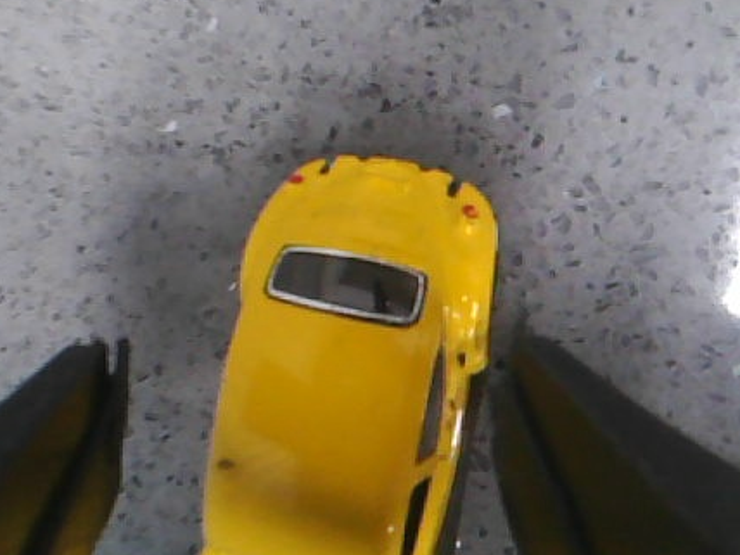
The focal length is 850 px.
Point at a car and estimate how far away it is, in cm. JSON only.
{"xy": [360, 336], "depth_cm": 12.7}
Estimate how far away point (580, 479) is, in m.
0.092
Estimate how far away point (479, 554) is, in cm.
16.9
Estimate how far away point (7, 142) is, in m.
0.203
